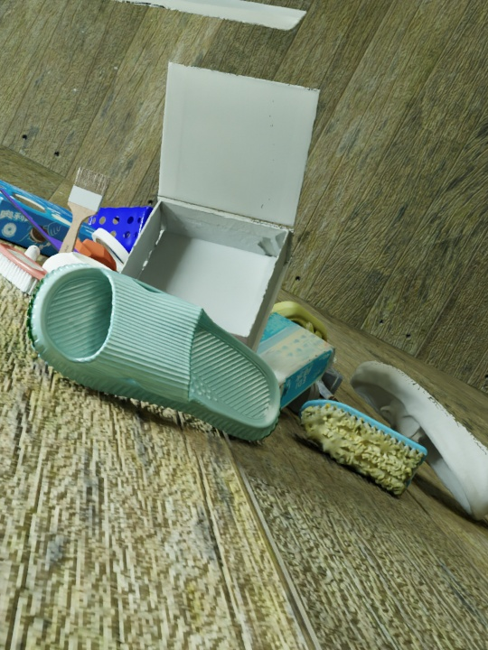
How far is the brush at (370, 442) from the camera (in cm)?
88.2
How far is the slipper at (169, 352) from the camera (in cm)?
71.2
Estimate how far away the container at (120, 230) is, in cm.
136.3
